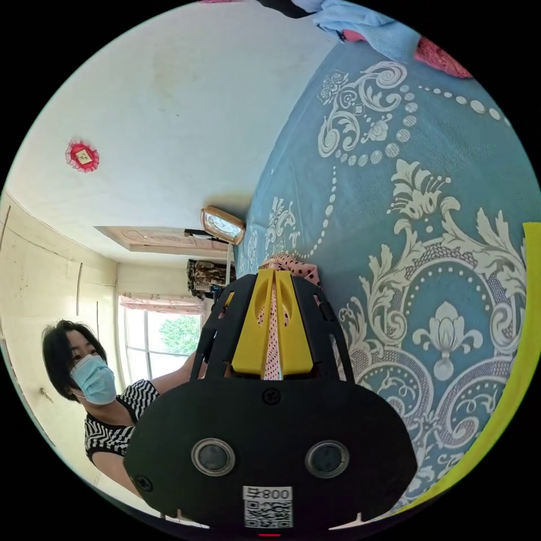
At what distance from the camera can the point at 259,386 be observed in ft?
0.154

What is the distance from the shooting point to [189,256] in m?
1.939

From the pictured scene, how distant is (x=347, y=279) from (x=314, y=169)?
0.194 m

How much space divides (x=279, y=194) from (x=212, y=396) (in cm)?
42.2

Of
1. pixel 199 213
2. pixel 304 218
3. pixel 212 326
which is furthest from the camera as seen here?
pixel 199 213

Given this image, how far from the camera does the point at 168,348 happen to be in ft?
8.232

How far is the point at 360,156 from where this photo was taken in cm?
12.9

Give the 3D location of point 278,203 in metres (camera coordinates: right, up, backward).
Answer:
(0.019, 0.186, -0.387)

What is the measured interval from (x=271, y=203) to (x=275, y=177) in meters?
0.081

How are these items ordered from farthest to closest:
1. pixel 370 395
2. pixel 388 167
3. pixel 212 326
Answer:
pixel 388 167
pixel 212 326
pixel 370 395

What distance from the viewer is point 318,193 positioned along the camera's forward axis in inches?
8.52

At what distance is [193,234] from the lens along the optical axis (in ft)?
4.036

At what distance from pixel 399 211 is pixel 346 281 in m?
0.087

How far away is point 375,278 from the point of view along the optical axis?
11.9 cm

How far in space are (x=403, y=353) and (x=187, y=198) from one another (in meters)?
0.990

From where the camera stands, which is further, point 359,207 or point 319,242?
point 319,242

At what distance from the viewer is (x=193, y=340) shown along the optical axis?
2.665 metres

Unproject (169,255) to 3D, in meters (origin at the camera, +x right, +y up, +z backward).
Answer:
(-1.405, 0.265, -1.919)

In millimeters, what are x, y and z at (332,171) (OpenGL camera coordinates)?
(84, 142, -181)

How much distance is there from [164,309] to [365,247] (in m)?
3.088

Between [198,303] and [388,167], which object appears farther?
[198,303]

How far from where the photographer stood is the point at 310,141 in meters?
0.228

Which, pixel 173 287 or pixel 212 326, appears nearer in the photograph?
pixel 212 326
